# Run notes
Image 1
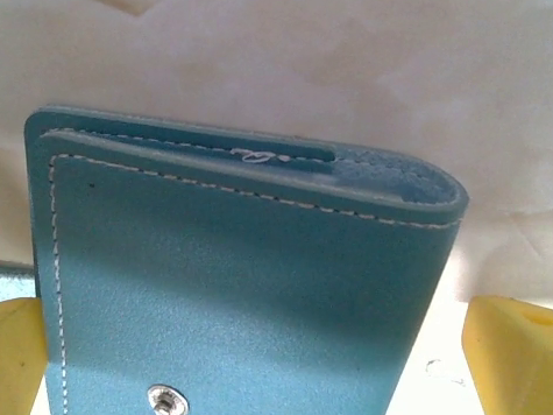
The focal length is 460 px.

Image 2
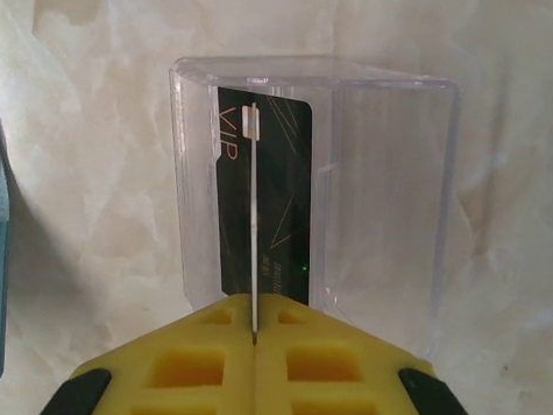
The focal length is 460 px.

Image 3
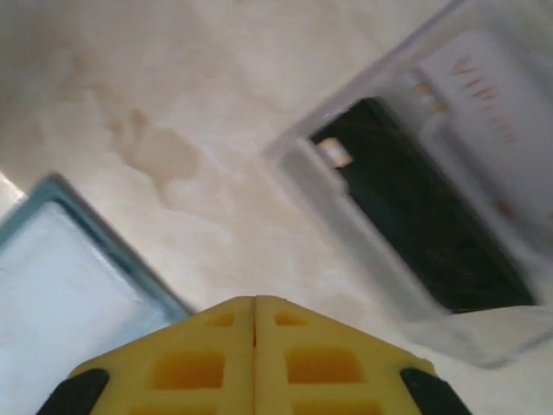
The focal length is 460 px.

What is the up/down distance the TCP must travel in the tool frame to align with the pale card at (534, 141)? 0.5 inches up
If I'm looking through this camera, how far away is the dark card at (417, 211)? roughly 6.2 inches
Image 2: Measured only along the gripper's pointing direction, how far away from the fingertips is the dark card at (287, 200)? roughly 1.9 inches
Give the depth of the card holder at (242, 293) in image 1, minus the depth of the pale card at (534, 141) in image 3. -2.6 inches
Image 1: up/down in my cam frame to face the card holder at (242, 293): up
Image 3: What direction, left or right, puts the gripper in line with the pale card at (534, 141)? right
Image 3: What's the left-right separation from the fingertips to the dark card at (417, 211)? 2.2 inches right
